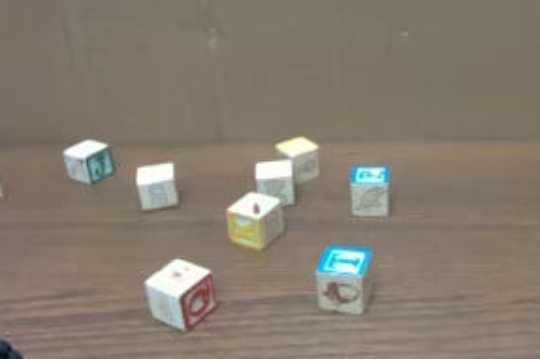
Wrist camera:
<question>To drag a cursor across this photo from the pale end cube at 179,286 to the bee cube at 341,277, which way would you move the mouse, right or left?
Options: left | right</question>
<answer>right</answer>
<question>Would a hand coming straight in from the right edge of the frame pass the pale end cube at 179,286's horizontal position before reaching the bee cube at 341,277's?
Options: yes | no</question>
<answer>no</answer>
